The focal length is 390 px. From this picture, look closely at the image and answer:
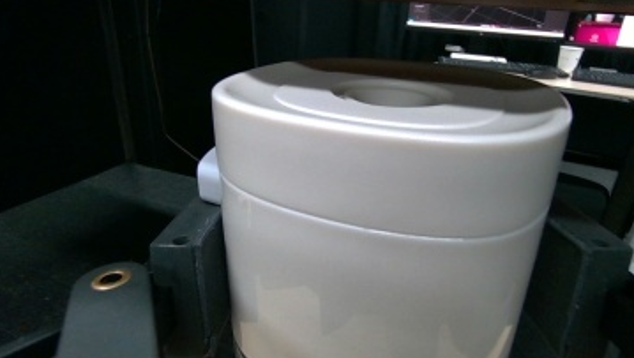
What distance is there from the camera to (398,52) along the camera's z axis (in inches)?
62.47

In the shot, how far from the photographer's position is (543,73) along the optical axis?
1235mm

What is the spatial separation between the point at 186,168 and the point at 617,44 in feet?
5.127

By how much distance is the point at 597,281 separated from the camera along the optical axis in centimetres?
6.8

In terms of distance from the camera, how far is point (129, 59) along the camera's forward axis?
121.4 cm

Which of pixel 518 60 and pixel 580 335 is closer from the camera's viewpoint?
pixel 580 335

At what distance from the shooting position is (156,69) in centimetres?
125.3

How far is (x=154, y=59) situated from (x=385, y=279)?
134.8 cm

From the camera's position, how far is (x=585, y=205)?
3.325ft

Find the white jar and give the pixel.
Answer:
(391, 224)

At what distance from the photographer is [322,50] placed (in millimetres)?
1576

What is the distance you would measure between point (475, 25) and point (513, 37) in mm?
136

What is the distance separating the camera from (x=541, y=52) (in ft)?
4.300

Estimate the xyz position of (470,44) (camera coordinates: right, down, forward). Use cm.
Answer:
(57.2, -50.0, 138.6)

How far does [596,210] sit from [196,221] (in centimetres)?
120.1

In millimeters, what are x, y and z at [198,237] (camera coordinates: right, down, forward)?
(-22, 11, 74)
